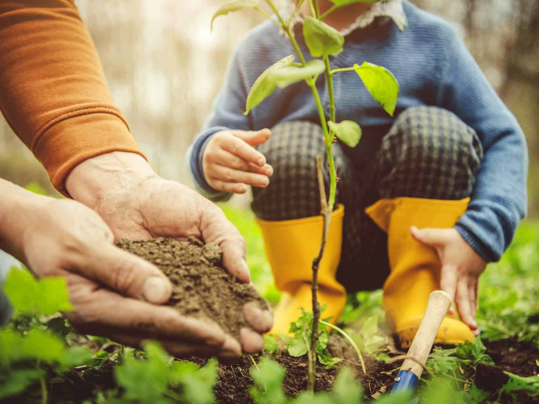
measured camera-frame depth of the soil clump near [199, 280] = 35.4 cm
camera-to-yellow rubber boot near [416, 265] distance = 53.5 cm
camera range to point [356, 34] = 62.4 cm
